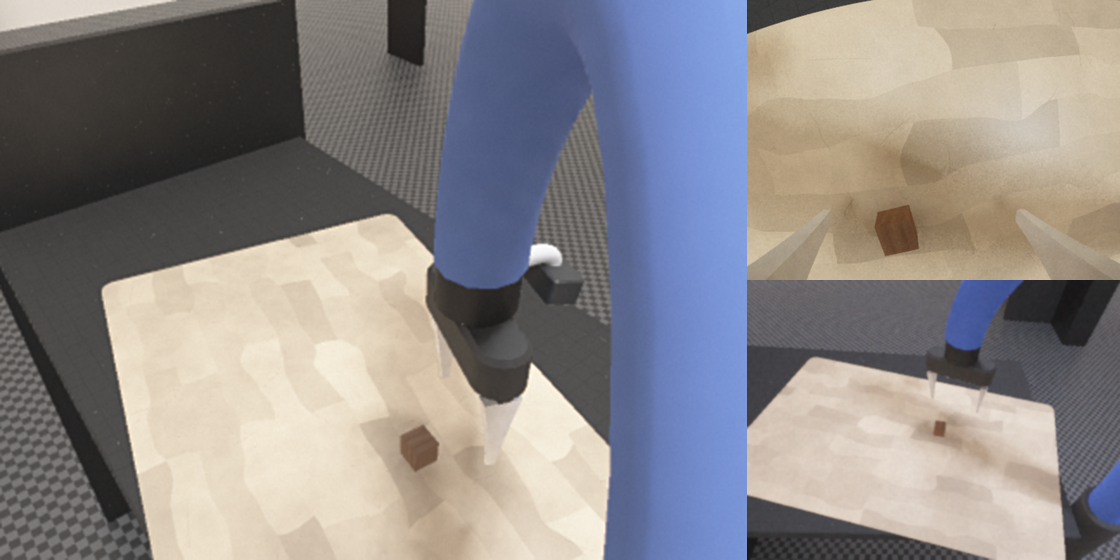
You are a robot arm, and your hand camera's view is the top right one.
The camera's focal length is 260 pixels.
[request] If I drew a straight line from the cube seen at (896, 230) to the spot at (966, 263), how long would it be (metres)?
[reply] ~0.083 metres
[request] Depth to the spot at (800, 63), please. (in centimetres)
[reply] ~16.4 centimetres
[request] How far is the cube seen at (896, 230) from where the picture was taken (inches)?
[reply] ~6.6 inches
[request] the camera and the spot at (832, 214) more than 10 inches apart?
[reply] no
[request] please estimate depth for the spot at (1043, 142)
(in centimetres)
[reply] ~19.7 centimetres
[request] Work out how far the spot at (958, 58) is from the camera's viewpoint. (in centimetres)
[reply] ~17.8 centimetres
